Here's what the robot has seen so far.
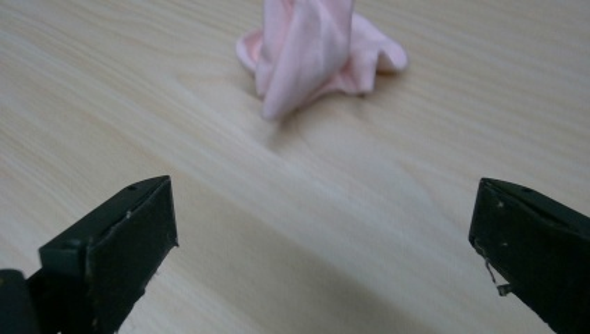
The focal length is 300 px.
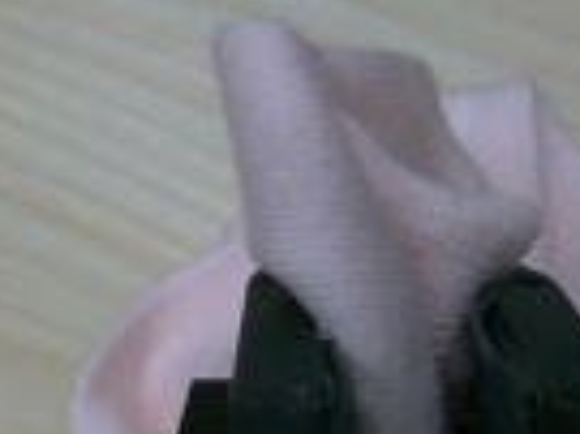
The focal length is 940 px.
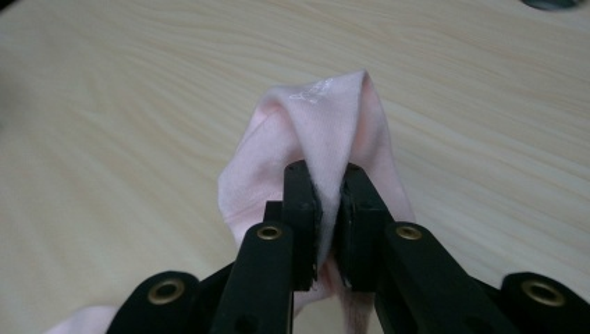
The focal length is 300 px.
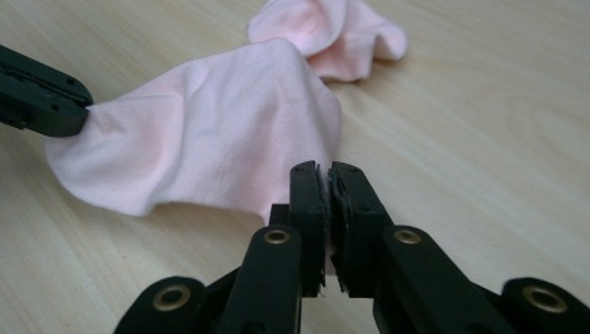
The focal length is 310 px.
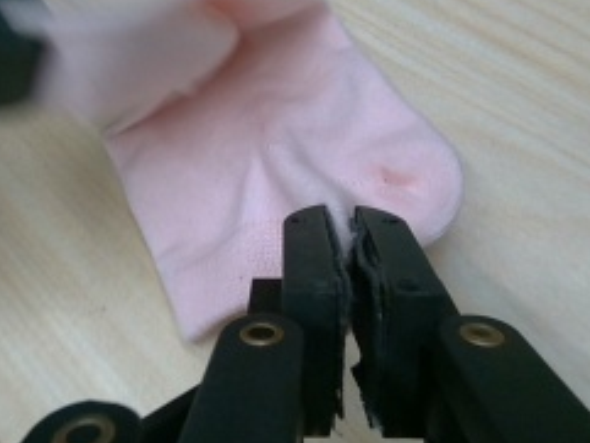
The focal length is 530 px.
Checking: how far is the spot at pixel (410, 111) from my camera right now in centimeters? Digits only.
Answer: 13.0
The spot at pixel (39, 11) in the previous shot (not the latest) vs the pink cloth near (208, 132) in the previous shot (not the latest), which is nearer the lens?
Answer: pink cloth near (208, 132) in the previous shot (not the latest)
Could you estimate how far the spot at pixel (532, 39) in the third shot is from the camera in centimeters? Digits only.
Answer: 20.6
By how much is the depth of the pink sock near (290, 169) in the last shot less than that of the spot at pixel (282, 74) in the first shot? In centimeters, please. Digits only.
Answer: 5.2
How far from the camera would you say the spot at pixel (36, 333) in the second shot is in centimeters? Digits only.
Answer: 18.5
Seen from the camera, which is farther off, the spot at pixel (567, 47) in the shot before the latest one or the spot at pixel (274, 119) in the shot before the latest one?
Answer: spot at pixel (567, 47) in the shot before the latest one
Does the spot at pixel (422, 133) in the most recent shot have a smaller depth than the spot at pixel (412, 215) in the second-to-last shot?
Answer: yes
